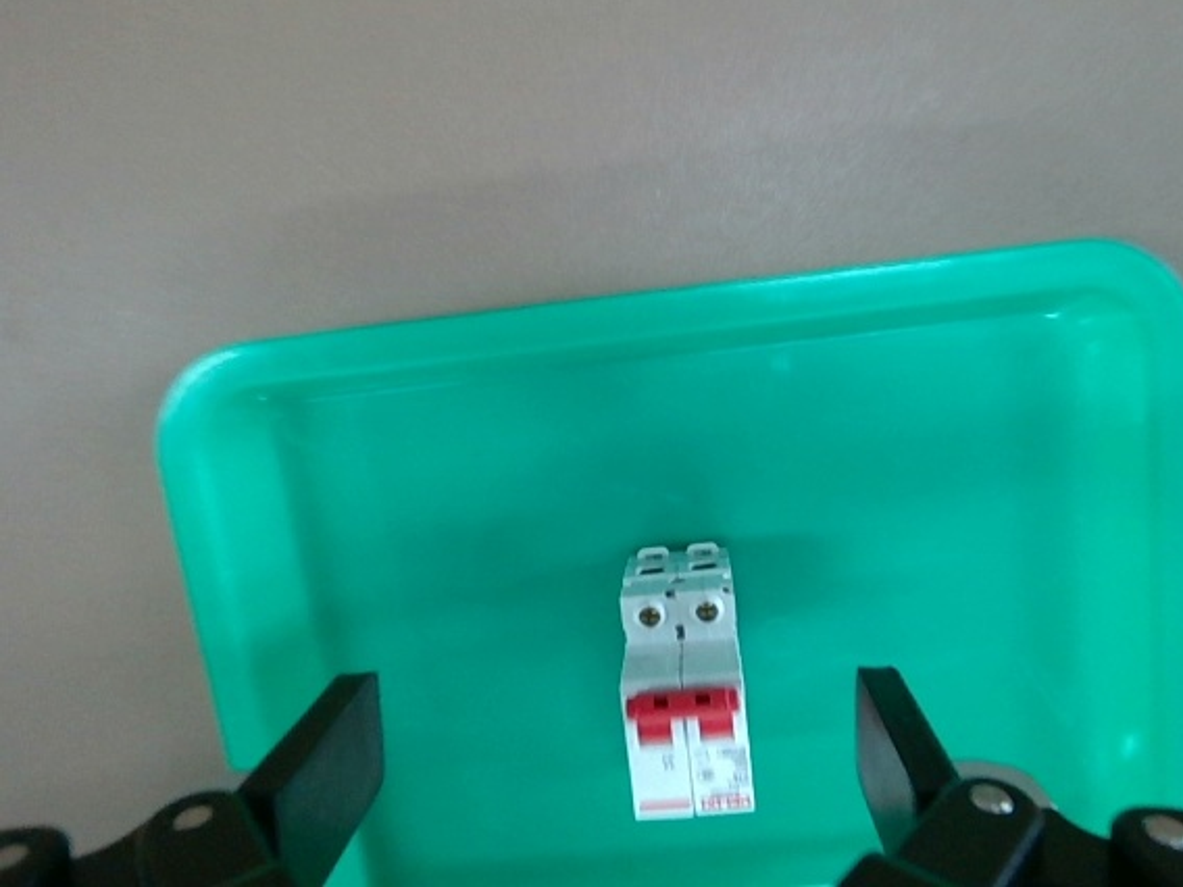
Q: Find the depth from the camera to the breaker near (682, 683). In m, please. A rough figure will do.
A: 0.23 metres
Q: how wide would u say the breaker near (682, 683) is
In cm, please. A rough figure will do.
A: 3 centimetres
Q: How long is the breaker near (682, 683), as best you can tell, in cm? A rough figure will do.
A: 8 centimetres
